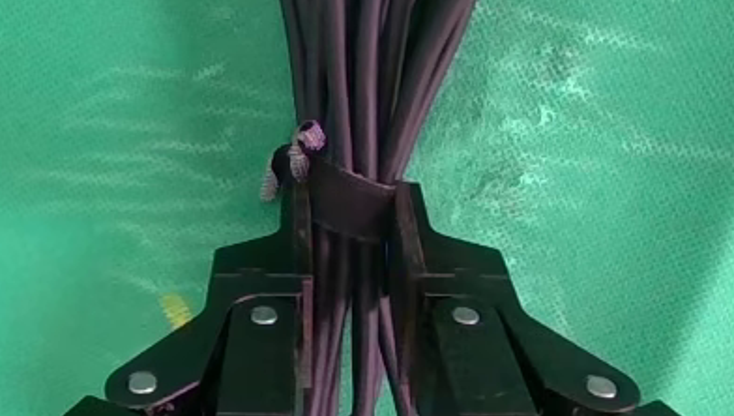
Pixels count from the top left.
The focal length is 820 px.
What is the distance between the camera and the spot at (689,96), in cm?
18.0 cm

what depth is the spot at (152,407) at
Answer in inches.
4.0 in

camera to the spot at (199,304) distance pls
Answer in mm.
186 mm

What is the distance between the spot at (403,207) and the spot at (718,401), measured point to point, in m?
0.101 m

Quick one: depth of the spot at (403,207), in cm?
14.9 cm

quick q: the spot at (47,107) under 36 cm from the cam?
yes

